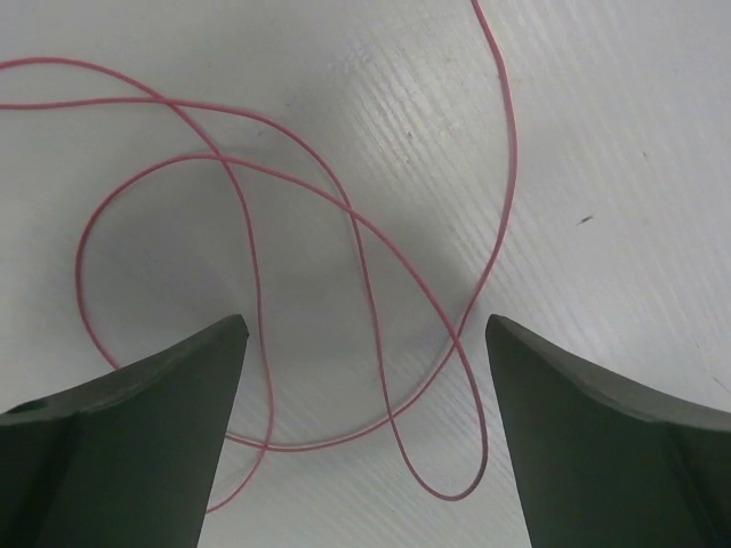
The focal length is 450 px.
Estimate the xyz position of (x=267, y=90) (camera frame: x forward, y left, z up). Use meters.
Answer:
(0.131, 0.029, 0.056)

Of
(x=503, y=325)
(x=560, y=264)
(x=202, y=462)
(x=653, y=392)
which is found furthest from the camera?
(x=560, y=264)

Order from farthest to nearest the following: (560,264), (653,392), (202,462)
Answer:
(560,264), (202,462), (653,392)

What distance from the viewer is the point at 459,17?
0.425 feet

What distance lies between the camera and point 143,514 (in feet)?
0.28

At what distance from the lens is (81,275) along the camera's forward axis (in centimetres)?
14.2

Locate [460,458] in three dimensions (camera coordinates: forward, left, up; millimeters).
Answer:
(181, -38, -73)

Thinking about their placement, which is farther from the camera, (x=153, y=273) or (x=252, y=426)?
(x=252, y=426)

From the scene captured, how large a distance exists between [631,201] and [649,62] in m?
0.04

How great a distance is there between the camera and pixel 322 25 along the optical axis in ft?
0.42

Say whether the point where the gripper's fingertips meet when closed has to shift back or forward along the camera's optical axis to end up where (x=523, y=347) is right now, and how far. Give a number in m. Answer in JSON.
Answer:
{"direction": "back", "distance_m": 0.034}

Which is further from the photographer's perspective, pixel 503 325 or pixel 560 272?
pixel 560 272

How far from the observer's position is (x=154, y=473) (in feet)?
0.29

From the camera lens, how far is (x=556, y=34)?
0.439 ft

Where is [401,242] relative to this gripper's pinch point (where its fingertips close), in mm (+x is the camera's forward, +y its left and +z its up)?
(0, -13, 30)

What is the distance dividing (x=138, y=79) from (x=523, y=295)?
0.464 feet

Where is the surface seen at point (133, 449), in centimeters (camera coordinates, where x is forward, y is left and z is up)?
(8.0, 4.2, -3.1)

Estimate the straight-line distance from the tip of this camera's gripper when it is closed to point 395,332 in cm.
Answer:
1.6

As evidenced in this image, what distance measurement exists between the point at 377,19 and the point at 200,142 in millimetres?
63

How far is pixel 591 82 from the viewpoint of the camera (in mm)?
139

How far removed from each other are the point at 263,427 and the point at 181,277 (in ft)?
0.21

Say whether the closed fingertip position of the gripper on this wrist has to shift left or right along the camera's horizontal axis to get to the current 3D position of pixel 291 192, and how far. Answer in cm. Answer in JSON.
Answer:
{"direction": "left", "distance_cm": 2.2}

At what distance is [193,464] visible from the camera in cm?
10.7

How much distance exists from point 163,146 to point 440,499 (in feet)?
0.56

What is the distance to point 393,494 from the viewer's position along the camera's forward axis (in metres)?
0.18

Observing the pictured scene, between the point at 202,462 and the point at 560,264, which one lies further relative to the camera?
the point at 560,264

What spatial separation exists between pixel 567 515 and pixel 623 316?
102 millimetres
